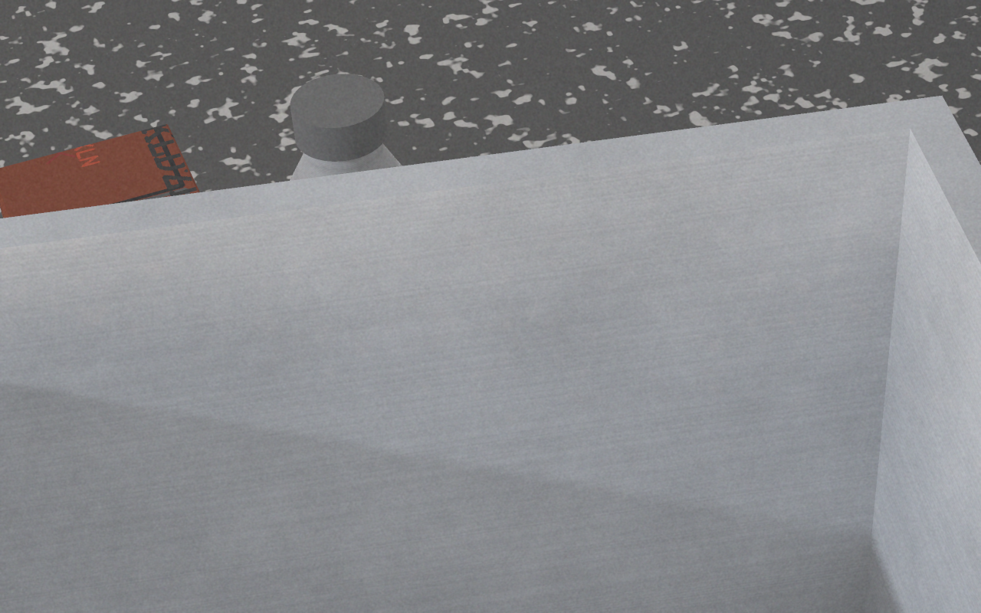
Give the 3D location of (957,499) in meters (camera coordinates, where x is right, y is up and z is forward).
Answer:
(0.133, -0.055, 0.582)

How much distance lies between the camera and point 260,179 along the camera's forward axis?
37.29 inches

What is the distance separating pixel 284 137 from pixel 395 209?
1.345 ft

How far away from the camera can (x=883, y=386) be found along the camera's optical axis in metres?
0.644

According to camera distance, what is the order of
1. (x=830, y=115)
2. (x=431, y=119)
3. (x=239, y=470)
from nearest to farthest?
1. (x=830, y=115)
2. (x=239, y=470)
3. (x=431, y=119)

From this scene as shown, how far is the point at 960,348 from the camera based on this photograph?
0.560m

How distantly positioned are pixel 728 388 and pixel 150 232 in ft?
0.615

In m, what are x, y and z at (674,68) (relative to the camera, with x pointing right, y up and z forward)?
(0.090, 0.116, 0.997)

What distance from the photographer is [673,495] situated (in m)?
0.662

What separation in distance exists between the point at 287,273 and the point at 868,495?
0.715 feet

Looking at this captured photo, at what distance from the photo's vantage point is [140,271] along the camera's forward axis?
573 millimetres

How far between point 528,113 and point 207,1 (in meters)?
0.202

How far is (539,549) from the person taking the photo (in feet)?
2.196

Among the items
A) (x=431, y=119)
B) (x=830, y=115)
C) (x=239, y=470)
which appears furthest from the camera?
(x=431, y=119)

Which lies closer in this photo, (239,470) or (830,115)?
(830,115)

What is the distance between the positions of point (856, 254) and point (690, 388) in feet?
0.220

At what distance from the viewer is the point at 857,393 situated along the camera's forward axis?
64.4 cm

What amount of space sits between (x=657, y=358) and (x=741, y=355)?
26 mm

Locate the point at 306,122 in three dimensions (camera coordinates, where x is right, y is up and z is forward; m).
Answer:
(-0.058, 0.058, 0.640)

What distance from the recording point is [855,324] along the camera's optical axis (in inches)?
24.60

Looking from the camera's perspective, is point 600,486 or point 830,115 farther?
point 600,486

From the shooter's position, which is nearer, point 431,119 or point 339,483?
point 339,483

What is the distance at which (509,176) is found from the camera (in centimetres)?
57.3
